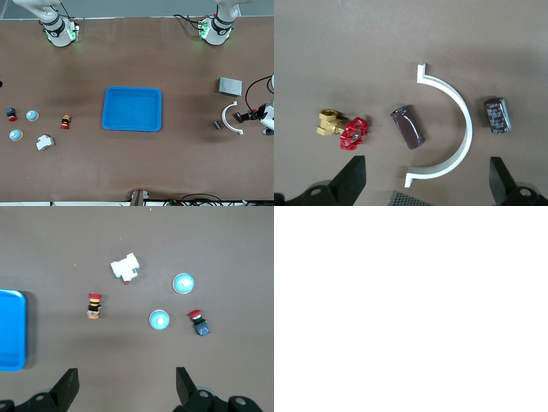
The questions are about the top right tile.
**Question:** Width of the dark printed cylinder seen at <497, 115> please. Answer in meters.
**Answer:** 0.029 m

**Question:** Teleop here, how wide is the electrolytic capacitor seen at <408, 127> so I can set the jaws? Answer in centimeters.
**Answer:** It measures about 2.5 cm.

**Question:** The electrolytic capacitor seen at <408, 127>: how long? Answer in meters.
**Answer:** 0.065 m, roughly.

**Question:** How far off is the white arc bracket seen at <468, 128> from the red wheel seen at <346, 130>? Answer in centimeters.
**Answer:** Close to 17.4 cm.

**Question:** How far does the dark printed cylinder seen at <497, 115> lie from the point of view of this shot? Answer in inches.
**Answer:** Estimated at 11.8 in.

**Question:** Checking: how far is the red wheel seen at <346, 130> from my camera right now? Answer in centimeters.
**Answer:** Its depth is about 29.6 cm.

